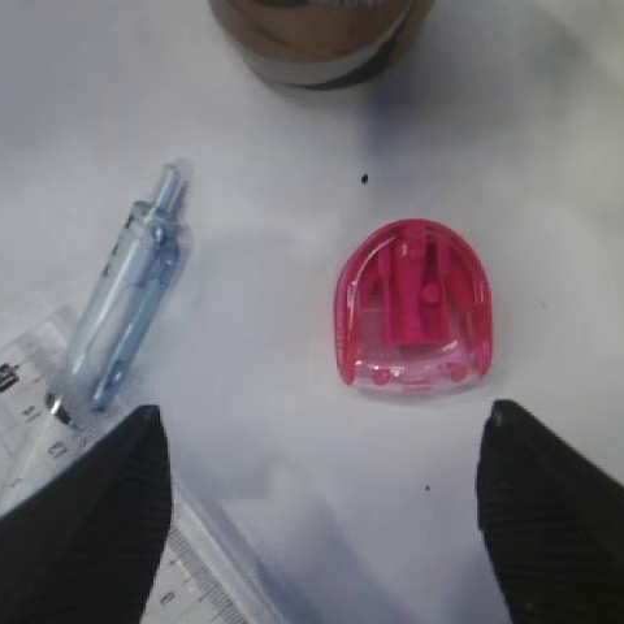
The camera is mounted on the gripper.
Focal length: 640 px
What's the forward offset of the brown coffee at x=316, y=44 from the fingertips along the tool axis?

Approx. 5.0 cm.

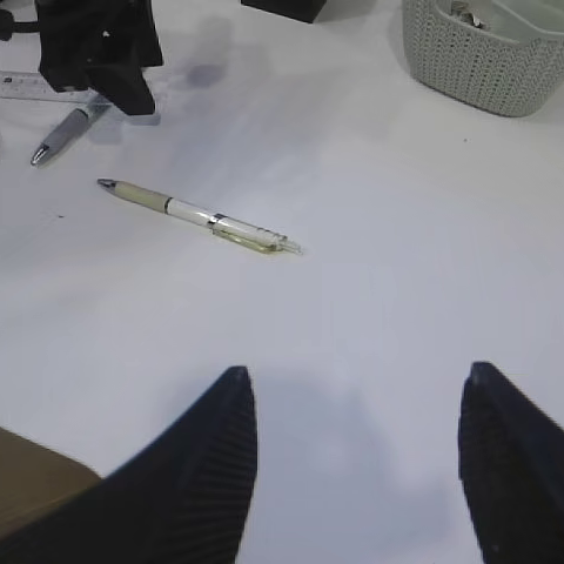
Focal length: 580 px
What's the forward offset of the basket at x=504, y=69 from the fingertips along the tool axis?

Approx. 35.6 cm.

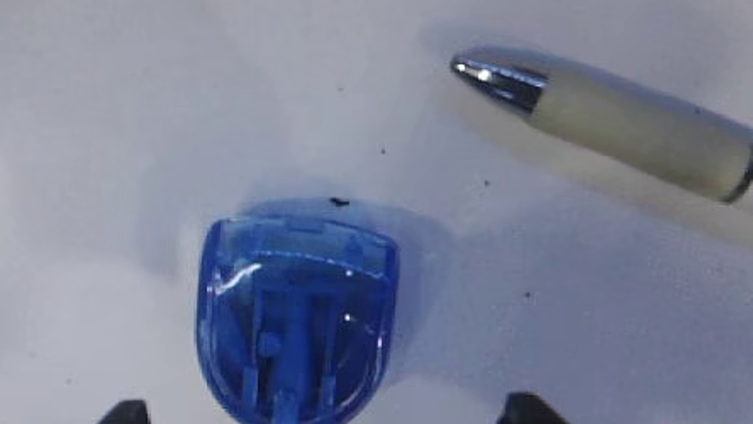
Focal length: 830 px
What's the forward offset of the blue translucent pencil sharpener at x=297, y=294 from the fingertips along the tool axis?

Approx. 3.5 cm.

